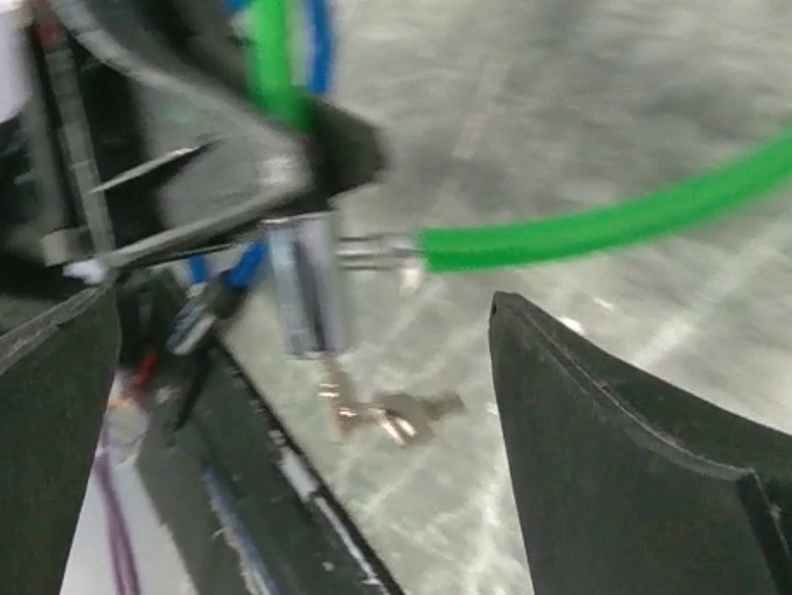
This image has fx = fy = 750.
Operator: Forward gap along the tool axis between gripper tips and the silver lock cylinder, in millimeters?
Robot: 35 millimetres
